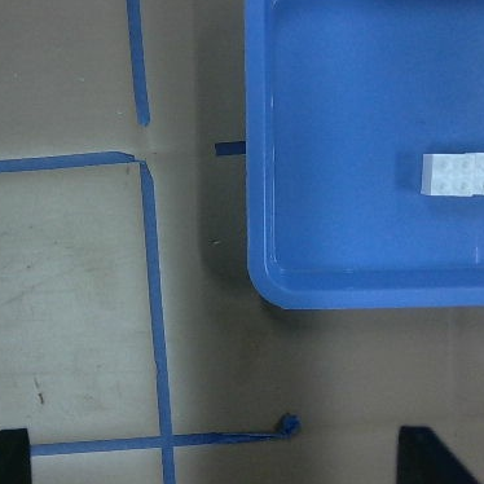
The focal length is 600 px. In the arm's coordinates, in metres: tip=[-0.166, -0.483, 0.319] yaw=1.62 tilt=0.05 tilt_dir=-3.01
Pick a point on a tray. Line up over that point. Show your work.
Tray: at (390, 55)
Spot straight below the gripper: (190, 262)
Gap right in the image ≈ 0.156 m
Gap up in the image ≈ 0.162 m
Image right, in the arm's axes = (cos(yaw), sin(yaw)) = (cos(1.62), sin(1.62)) = (-0.049, 0.999)
Image up, in the arm's axes = (-sin(yaw), cos(yaw)) = (-0.999, -0.049)
Move = gap right × image right + gap up × image up = 0.156 × (-0.049, 0.999) + 0.162 × (-0.999, -0.049) = (-0.169, 0.148) m
New position = tip + move = (-0.166, -0.483) + (-0.169, 0.148) = (-0.335, -0.335) m
Distance to move = √((-0.169)² + 0.148²) = 0.225 m
Already lined up (within 0.02 m)? 0.225 ≥ 0.02, so no
